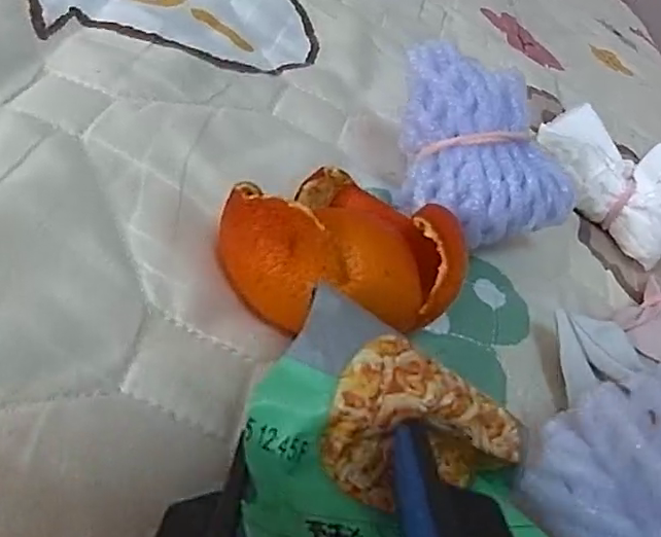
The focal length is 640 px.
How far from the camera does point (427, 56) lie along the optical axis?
7.82 inches

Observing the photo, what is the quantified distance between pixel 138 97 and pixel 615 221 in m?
0.220

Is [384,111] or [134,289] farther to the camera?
[384,111]

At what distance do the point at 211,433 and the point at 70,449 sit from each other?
31 mm

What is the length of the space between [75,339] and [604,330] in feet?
0.531

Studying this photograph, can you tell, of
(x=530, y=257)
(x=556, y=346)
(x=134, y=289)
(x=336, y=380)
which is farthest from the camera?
(x=530, y=257)

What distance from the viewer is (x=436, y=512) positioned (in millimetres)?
90

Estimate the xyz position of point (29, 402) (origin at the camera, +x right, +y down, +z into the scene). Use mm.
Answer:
(-55, 24, 105)

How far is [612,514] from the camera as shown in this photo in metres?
0.112

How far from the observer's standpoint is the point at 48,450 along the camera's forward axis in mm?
101

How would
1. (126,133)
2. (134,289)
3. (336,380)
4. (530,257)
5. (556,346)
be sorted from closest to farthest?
1. (336,380)
2. (134,289)
3. (126,133)
4. (556,346)
5. (530,257)

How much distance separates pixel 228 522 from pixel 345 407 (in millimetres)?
35

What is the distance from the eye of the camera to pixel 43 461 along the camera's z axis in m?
0.098

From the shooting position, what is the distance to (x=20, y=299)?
11.9 cm

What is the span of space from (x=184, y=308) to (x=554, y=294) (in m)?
0.147

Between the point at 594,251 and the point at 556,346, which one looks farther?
the point at 594,251

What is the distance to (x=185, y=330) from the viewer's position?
13.9cm

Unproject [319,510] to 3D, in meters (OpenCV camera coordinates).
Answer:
(-0.002, 0.043, 0.108)

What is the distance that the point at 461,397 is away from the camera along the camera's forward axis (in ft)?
0.400

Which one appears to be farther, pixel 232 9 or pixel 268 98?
pixel 232 9

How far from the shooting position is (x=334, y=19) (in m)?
0.302

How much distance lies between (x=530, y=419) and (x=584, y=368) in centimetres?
2.6

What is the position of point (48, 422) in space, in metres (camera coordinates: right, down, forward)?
(-0.051, 0.028, 0.104)
